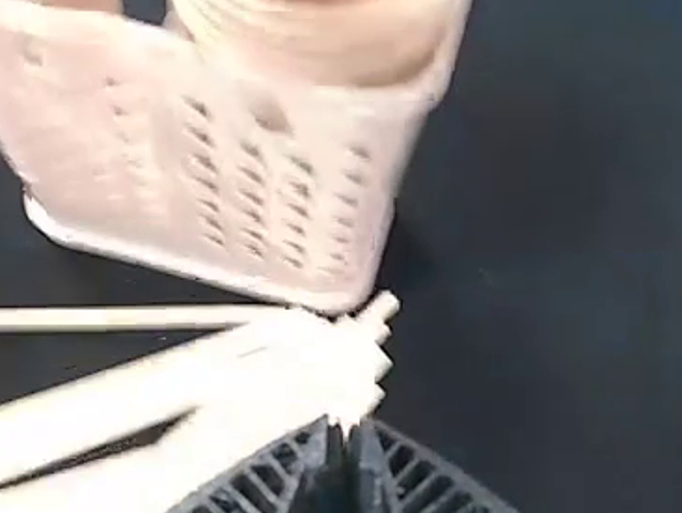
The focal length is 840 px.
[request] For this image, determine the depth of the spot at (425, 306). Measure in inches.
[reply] 13.6
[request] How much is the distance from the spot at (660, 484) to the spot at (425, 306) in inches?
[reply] 4.6
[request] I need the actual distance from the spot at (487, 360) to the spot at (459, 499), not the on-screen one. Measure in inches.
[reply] 9.2
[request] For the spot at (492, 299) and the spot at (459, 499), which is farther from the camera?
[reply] spot at (492, 299)
